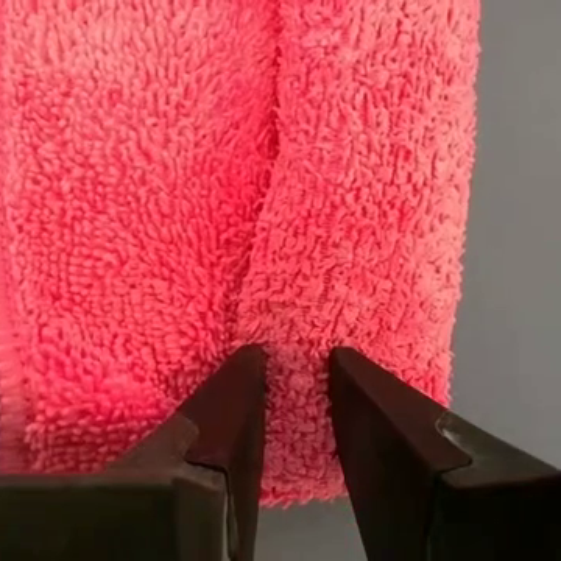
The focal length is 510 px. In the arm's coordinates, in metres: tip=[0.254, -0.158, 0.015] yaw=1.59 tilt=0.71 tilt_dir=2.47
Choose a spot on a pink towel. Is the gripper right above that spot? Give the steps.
Pink towel: pixel (222, 158)
Going straight down, the gripper lands at: (295, 373)
Offset right in the image ~ -0.015 m
Offset up in the image ~ 0.049 m
Image right, in the arm's axes = (cos(yaw), sin(yaw)) = (cos(1.59), sin(1.59)) = (-0.019, 1.000)
Image up, in the arm's axes = (-sin(yaw), cos(yaw)) = (-1.000, -0.019)
Move = offset right * image right + offset up * image up = -0.015 * (-0.019, 1.000) + 0.049 * (-1.000, -0.019) = (-0.049, -0.016) m
Target = tip + move = (0.254, -0.158) + (-0.049, -0.016) = (0.205, -0.174) m
Distance to move = sqrt((-0.049)**2 + (-0.016)**2) = 0.052 m
Lined up (within 0.02 m)? 0.052 >= 0.02, so no
